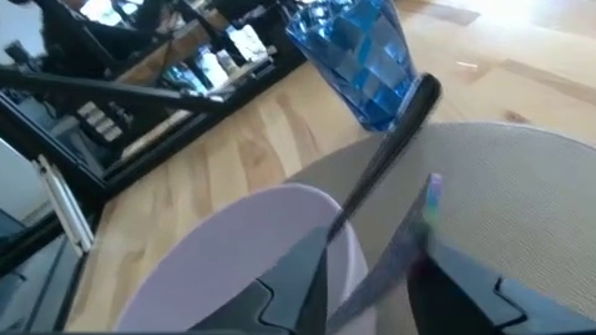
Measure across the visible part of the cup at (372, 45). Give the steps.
Physical size ≈ 7.2 cm
Endpoints: (328, 82), (399, 24)
Size in the image = sqrt((399 - 328)^2 + (82 - 24)^2) = 92 px
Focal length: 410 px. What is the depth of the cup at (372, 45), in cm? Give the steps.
Depth = focal length * physical size / size in the image = 410 * 7.2 / 92 = 32.1 cm
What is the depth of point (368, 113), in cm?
35.3
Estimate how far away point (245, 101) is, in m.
0.598
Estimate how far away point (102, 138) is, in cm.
161.0
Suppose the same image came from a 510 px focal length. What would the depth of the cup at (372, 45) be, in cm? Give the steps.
Depth = focal length * physical size / size in the image = 510 * 7.2 / 92 = 39.9 cm
